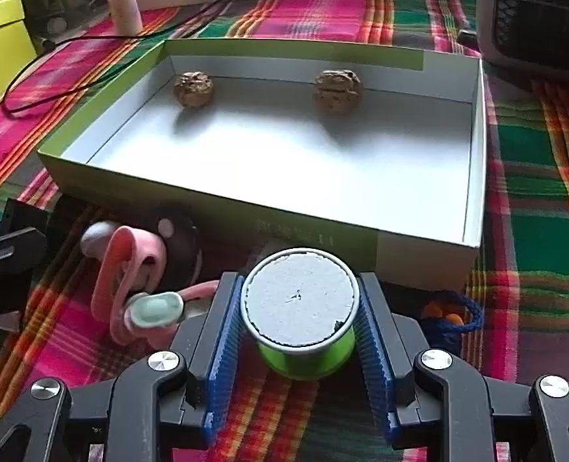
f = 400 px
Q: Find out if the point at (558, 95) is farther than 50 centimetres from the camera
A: no
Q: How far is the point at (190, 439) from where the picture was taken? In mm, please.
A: 71 millimetres
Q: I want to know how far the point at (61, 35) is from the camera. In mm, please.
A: 487 millimetres
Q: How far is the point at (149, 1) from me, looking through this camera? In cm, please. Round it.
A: 46 centimetres
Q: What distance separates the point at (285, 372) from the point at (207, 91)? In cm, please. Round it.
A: 20 centimetres
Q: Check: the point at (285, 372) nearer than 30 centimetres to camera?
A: yes
